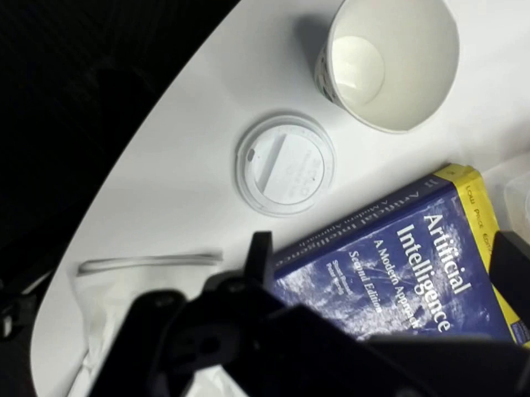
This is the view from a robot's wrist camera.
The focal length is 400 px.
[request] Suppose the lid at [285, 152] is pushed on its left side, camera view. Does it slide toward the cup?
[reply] yes
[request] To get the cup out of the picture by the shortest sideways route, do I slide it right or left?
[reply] right
